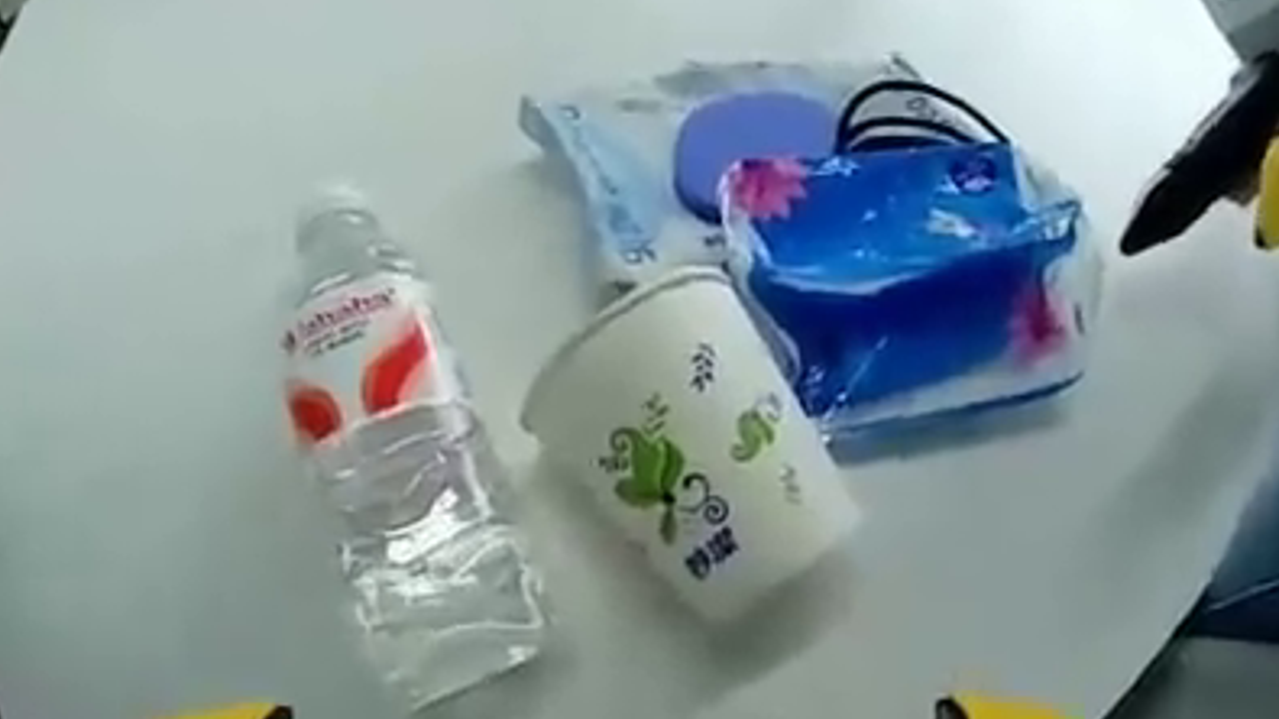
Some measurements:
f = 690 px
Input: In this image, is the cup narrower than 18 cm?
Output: Yes.
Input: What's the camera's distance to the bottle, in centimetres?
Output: 17.2 cm.
